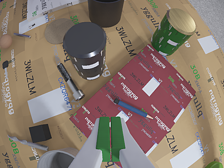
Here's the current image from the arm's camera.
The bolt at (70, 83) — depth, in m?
0.264 m
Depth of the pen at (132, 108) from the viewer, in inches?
9.8 in
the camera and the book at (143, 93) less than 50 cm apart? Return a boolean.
true
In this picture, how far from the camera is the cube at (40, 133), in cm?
22.2 cm
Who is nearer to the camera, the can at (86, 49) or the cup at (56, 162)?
the can
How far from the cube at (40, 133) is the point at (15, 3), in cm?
48.1 cm
